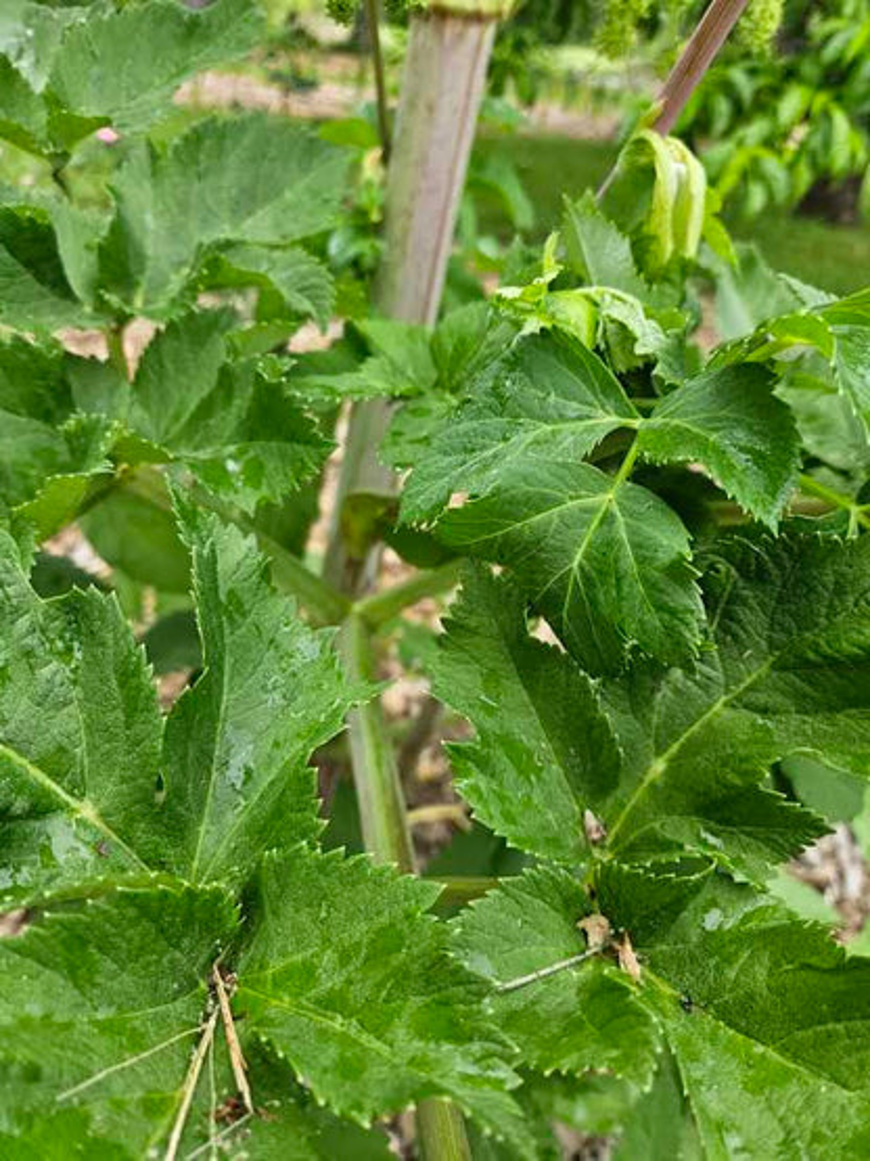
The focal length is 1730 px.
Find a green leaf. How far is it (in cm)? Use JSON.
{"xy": [247, 712], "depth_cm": 50.8}
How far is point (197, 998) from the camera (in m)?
0.466
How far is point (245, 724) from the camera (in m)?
0.506
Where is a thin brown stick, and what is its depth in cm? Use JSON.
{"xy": [233, 1040], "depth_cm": 45.2}
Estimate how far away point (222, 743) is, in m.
0.502
